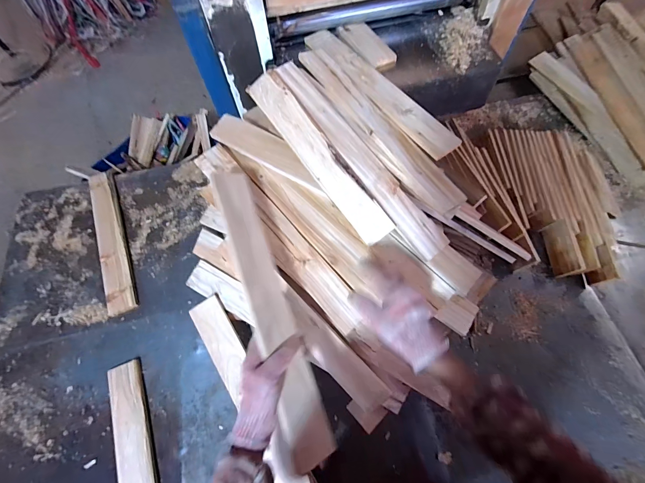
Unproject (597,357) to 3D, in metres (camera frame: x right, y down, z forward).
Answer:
(0.616, 0.259, 0.679)

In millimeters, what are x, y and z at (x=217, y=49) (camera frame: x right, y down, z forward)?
(-244, -447, 707)

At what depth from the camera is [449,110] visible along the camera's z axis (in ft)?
2.677

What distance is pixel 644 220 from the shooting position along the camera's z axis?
2.698ft

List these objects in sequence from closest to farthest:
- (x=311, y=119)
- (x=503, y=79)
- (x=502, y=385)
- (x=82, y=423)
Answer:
(x=502, y=385), (x=311, y=119), (x=82, y=423), (x=503, y=79)

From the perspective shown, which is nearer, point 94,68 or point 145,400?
point 145,400

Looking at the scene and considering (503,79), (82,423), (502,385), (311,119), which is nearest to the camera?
(502,385)

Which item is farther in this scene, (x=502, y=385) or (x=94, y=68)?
(x=94, y=68)

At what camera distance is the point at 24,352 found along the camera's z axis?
0.741 meters

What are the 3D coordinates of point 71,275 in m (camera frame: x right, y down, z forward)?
(-0.680, 0.093, 0.823)

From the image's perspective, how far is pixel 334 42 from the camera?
0.765 m

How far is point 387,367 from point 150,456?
524 mm

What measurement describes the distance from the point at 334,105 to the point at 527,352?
70.4 cm

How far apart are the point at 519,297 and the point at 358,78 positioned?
65.5 cm

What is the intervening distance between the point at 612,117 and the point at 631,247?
39.1 centimetres

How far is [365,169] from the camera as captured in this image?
1.978 feet

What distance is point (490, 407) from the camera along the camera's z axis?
357 millimetres

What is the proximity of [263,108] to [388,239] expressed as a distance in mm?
363

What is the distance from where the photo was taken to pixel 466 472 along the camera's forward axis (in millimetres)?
593

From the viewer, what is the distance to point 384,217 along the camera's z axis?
0.579 meters

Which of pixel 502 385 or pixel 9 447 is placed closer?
pixel 502 385

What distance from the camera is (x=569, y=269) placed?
2.383 ft

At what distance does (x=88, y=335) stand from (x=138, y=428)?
0.273 metres
